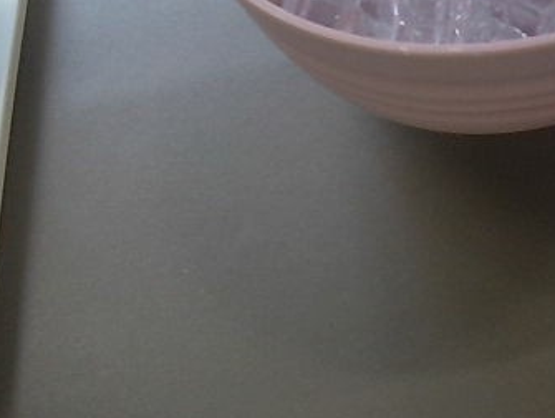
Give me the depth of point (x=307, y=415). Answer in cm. Close to 27.4 cm.
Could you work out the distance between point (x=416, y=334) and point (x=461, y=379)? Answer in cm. Roughly 2.3 cm.
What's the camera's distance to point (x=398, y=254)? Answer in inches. Roughly 11.7 in.
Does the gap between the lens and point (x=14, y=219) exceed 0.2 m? yep
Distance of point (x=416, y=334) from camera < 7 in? nope
